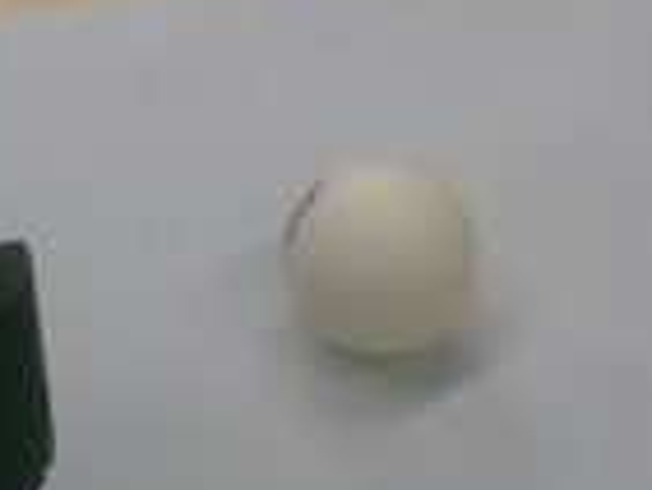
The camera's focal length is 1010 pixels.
If I'm looking through this camera, how far away is pixel 409,455 in cm? Digits only.
Answer: 19.2
What's the depth of the ball at 381,261 in this frame in cm? Digits only.
Answer: 19.1
How long would a straight line from the ball at 381,261 to pixel 409,455 be in cm? Digits only.
Answer: 3.7
Compute the depth of pixel 224,90 in camera coordinates. In cm, please. Digits only.
Answer: 29.8
What distance is there between pixel 460,145 and pixel 552,187 in cm? Digits only.
Answer: 3.0
Estimate how far from the lens pixel 386,367 is. In cm, please. Digits only.
Answer: 21.0
Find the distance between pixel 640,182 and the camera. In cm, please. Digits only.
Answer: 27.1
I want to know how far pixel 552,187 is from the camera. In cm, please. Digits only.
Answer: 26.6
